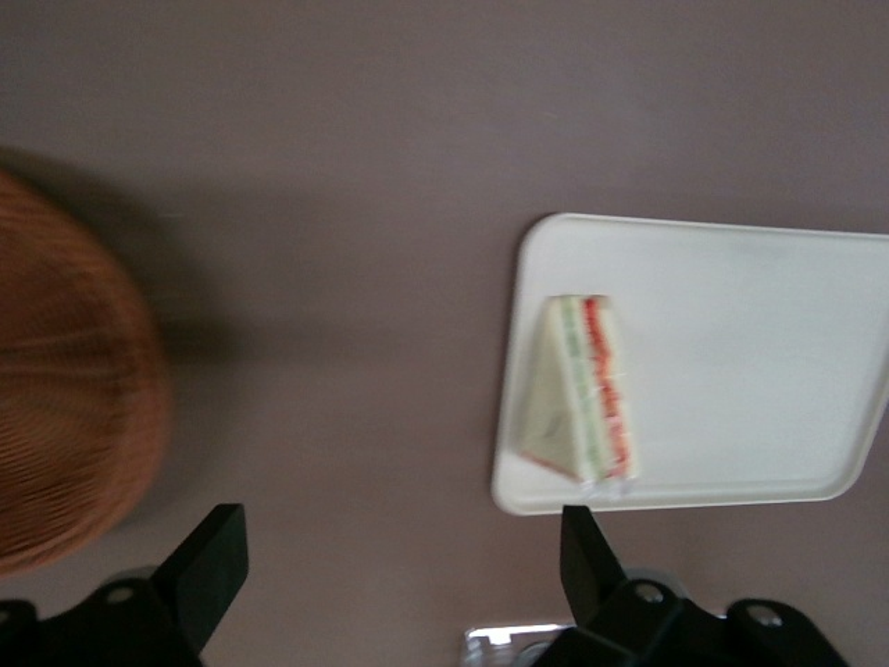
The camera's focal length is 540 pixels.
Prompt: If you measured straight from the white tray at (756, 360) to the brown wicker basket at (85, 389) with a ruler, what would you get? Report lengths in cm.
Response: 54.2

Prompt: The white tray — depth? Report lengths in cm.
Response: 47.9

